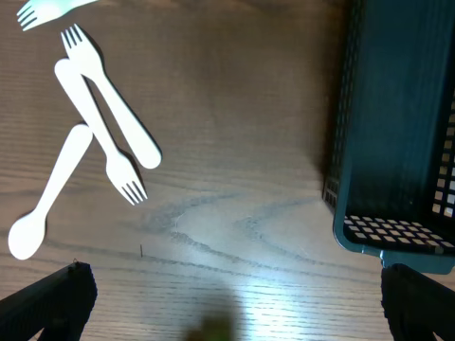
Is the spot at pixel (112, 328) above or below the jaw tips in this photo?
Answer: below
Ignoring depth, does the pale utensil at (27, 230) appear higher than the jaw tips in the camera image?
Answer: yes
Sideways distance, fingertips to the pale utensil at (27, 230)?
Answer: left 8.5 inches
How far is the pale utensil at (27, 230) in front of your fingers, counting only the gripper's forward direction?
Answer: approx. 7.5 inches
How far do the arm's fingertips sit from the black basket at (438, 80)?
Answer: approx. 12.4 inches
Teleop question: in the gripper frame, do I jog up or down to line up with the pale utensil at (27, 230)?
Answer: down
